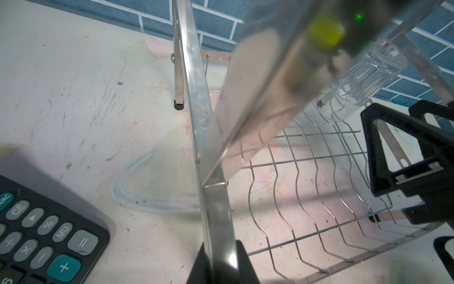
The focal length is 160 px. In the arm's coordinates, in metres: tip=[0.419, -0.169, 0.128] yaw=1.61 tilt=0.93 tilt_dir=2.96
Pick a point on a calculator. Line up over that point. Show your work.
Calculator: pixel (37, 233)
Spot straight below the gripper: (219, 247)
Offset right in the picture ≈ -0.149 m
Offset up in the picture ≈ 0.009 m
Picture right, in the arm's axes = (cos(yaw), sin(yaw)) = (cos(1.61), sin(1.61)) = (-0.039, 0.999)
Picture up, in the arm's axes = (-sin(yaw), cos(yaw)) = (-0.999, -0.039)
Move = offset right × picture right + offset up × picture up = -0.149 × (-0.039, 0.999) + 0.009 × (-0.999, -0.039) = (-0.003, -0.149) m
Goal = tip + move = (0.419, -0.169) + (-0.003, -0.149) = (0.416, -0.318) m
Length of the move = √((-0.003)² + (-0.149)²) = 0.149 m
Lined up before the move (within 0.02 m)? 0.149 ≥ 0.02, so no
